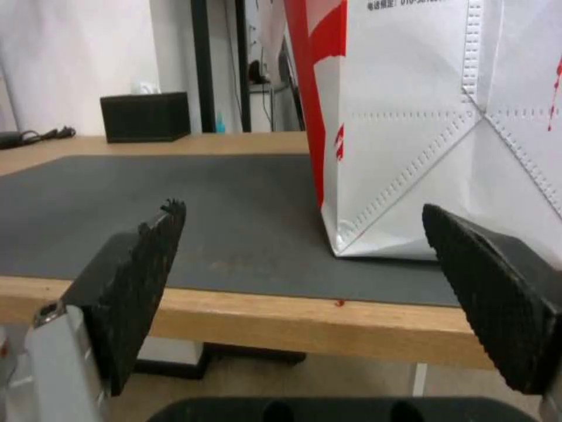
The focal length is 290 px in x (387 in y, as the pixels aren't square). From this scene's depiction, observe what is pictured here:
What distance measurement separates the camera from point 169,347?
119.5 centimetres

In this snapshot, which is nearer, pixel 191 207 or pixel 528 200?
pixel 528 200

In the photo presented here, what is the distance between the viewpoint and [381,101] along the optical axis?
0.763ft

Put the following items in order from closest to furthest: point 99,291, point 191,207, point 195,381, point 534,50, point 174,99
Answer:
point 99,291 < point 534,50 < point 191,207 < point 174,99 < point 195,381

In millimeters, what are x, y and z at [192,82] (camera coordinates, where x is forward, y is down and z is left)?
(1100, -368, 343)

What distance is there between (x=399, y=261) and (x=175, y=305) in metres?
0.206

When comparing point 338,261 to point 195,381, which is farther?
point 195,381

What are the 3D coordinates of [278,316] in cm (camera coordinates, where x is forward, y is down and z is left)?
(23.1, 6.5, 0.3)

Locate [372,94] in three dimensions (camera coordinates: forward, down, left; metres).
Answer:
(0.233, -0.071, -0.074)

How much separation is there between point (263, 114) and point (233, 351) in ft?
3.846

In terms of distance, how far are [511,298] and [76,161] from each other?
0.787m

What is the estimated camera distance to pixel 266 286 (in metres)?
0.252

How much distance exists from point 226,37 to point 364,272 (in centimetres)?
127.8

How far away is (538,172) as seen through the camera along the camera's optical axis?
214 millimetres

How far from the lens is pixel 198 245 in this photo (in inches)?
12.37

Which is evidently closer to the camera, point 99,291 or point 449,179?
point 99,291

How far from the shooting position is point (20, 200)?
1.513 ft

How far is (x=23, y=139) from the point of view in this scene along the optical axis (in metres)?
0.835

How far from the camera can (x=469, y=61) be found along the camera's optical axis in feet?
0.688

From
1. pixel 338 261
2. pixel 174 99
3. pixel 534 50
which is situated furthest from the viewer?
pixel 174 99

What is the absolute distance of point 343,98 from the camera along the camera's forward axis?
0.789 ft

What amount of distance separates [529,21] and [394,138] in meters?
0.102

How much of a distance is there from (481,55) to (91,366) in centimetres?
26.3
